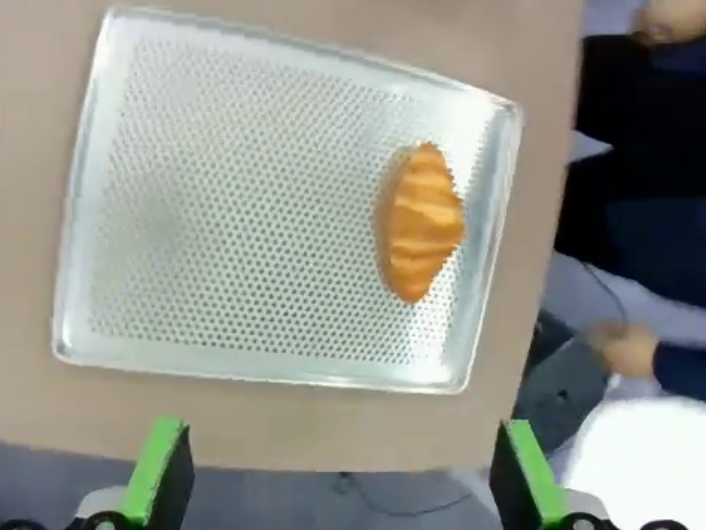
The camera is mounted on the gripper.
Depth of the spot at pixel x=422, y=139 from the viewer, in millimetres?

505

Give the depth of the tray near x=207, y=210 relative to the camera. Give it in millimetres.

447

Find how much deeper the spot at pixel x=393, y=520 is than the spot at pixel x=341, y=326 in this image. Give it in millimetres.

1145

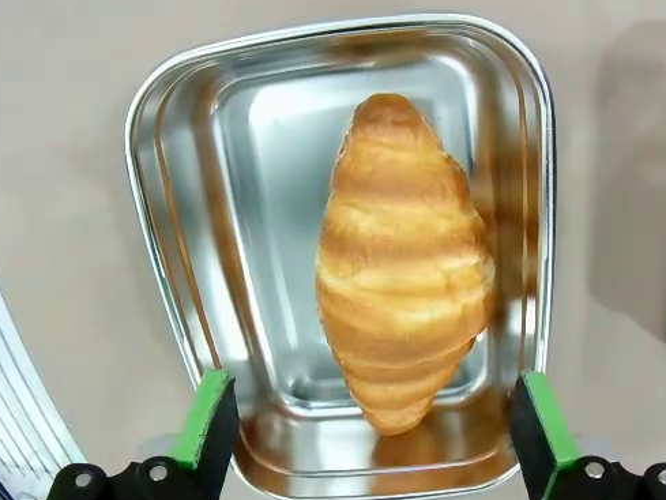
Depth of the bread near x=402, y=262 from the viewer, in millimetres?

163

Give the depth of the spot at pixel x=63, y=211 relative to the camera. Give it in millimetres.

217

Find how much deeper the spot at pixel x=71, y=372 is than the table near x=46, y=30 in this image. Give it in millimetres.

75

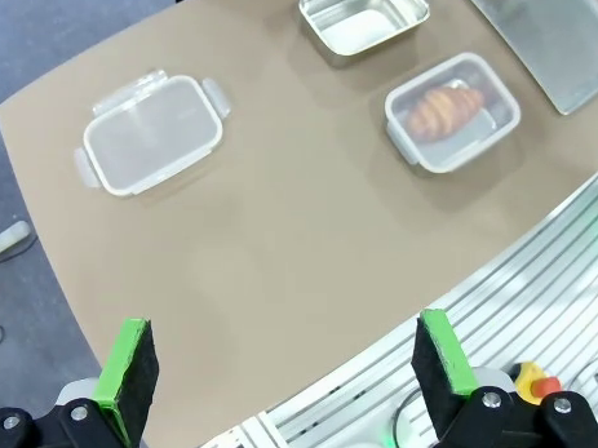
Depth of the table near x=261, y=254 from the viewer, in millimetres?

618

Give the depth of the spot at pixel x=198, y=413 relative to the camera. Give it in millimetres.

572

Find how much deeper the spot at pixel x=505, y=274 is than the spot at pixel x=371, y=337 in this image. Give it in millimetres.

167

